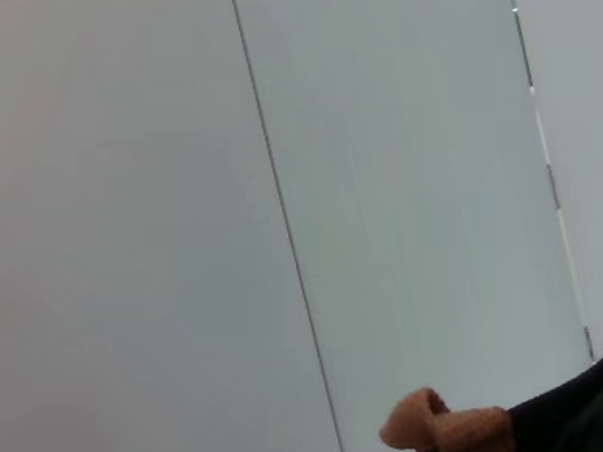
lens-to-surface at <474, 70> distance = 34.2 inches
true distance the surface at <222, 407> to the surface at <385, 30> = 13.9 inches
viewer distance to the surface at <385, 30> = 30.0 inches
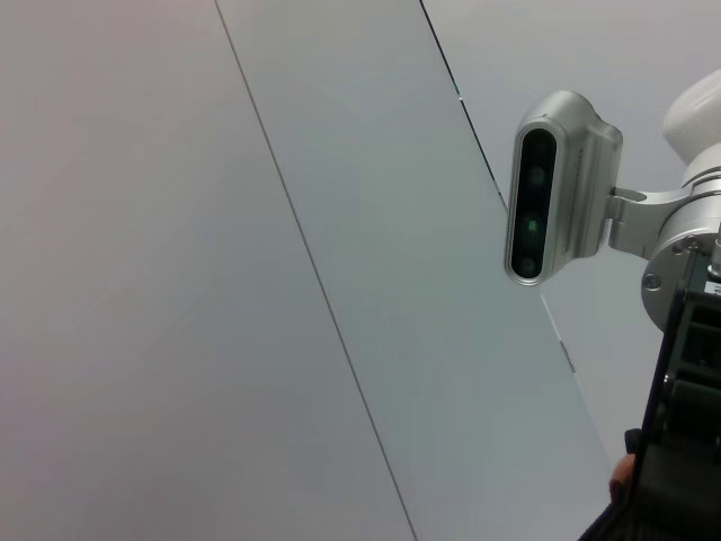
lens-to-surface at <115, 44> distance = 22.5 inches
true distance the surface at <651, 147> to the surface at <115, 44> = 24.8 inches
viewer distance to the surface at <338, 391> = 24.2 inches
